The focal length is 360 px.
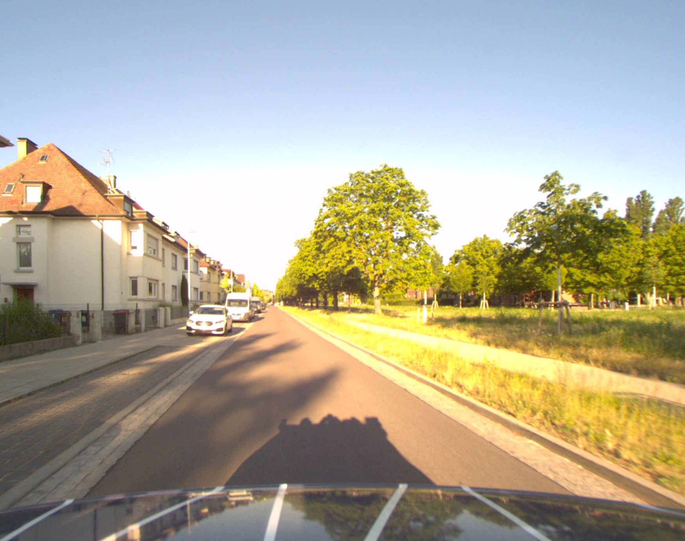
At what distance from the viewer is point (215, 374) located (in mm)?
7754

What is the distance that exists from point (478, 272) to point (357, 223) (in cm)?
3605

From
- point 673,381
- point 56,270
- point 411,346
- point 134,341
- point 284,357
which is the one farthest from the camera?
point 56,270

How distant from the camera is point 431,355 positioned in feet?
33.2

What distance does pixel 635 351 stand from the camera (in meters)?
9.15

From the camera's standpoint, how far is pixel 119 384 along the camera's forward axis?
21.3ft

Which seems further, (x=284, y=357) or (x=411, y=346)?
(x=411, y=346)

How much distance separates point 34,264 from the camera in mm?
18792

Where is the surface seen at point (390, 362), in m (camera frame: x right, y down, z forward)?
(1.19, 2.47, 9.59)

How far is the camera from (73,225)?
2066 cm

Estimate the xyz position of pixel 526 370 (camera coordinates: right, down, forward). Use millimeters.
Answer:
(4042, 2308, 8676)

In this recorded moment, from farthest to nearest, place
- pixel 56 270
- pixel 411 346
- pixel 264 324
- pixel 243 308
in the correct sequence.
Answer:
pixel 243 308 > pixel 264 324 > pixel 56 270 > pixel 411 346

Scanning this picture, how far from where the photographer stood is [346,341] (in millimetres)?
15035

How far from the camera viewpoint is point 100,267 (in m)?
20.1

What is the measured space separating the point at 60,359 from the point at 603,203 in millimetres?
15888

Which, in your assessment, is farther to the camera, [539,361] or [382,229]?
[382,229]

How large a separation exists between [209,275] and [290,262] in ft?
65.7

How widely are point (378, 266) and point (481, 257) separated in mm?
31478

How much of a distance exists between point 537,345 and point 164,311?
18197 millimetres

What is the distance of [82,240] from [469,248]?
59001 millimetres

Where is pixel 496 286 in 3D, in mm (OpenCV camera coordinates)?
(21731, 2705, 56555)

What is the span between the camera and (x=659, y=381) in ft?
23.6

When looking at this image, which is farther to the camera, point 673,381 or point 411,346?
point 411,346
